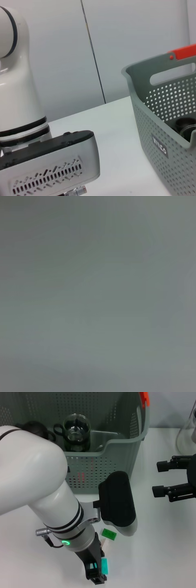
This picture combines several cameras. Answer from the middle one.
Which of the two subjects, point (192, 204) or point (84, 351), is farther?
point (192, 204)

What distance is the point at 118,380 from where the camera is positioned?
0.657ft

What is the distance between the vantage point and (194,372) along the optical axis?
0.684ft

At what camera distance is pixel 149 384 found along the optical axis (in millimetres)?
202

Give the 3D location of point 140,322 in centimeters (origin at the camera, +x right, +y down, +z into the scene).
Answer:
(2.3, 1.6, 21.4)

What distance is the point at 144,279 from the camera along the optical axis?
22.4cm

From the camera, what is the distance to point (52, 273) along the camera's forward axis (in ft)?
0.71

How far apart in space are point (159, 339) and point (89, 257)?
2.40 inches

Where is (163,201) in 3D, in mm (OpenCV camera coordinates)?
(39, -56, 245)

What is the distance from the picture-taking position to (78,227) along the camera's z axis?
23.0cm

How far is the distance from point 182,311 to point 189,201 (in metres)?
0.07

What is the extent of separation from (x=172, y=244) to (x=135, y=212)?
3.0 centimetres

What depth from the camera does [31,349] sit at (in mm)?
199

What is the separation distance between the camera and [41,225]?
0.23m

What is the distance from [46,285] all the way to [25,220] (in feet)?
0.14

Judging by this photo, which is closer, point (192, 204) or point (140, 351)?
point (140, 351)

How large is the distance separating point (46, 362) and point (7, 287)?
48 millimetres

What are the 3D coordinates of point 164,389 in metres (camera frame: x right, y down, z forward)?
(0.035, 0.050, 0.203)

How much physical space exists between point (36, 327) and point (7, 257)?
4.5cm

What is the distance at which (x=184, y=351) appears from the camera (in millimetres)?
212
